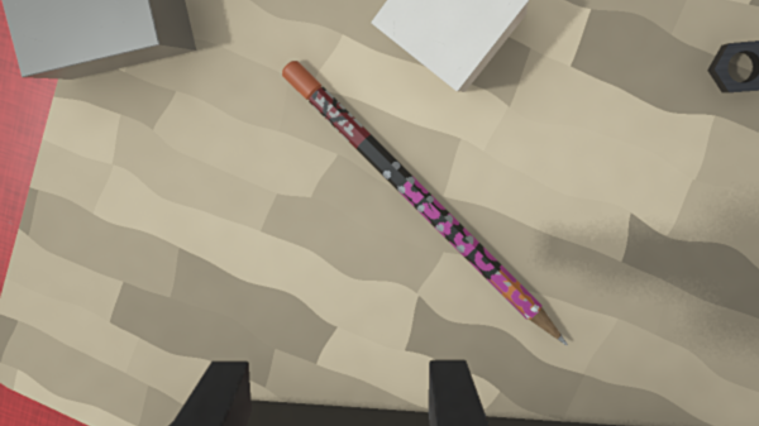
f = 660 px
Which direction and how far sideways to align the fingertips with the block at (452, 12)? Measure in cm. right 3.0
Which lies nearer to the arm's fingertips, the nut or the pencil? pencil
What forward distance along the gripper's pointing direction separates the fingertips from the block at (452, 12)? Measure in cm. Number only. 8.5
Please report the left/right offset of the spot at pixel (583, 52) from the gripper. Measure in cm. right 7.9
